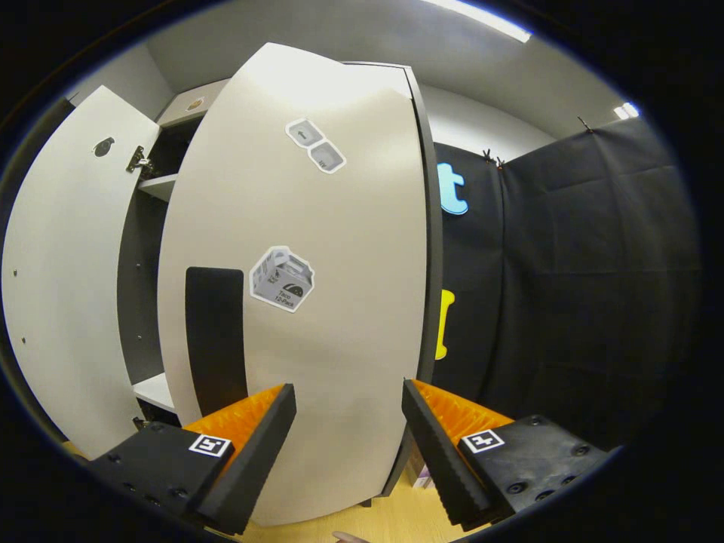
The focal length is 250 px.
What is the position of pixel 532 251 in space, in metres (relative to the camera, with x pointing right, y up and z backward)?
(0.741, 0.102, -0.854)

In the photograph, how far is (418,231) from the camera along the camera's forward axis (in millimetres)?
268

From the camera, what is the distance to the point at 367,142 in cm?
25.5

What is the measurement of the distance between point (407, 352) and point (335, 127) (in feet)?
1.028

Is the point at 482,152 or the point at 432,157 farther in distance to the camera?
the point at 482,152

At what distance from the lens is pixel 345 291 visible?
0.795 ft

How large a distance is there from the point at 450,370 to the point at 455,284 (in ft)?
1.406

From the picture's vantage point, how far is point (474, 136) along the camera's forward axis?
43.77 inches

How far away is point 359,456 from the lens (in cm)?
24.4

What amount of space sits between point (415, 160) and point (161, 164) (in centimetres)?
47.6

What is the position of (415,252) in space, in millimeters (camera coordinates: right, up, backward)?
(60, 25, -266)

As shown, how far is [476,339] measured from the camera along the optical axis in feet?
3.156

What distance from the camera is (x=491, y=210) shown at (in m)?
1.019

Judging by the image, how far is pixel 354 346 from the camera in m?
0.244

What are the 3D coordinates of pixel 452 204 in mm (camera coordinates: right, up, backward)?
(394, 331, -962)

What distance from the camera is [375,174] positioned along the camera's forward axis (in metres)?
0.256

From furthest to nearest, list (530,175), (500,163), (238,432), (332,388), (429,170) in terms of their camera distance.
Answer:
(500,163) > (530,175) > (429,170) > (332,388) > (238,432)

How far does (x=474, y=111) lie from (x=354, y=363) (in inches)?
72.79

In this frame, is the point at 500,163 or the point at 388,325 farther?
the point at 500,163

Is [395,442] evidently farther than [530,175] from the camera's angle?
No

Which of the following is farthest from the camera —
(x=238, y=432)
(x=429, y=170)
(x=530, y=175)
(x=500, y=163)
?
(x=500, y=163)

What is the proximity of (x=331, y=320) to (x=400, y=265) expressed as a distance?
9.9 centimetres

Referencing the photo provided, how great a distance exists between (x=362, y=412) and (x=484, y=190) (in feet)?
3.899
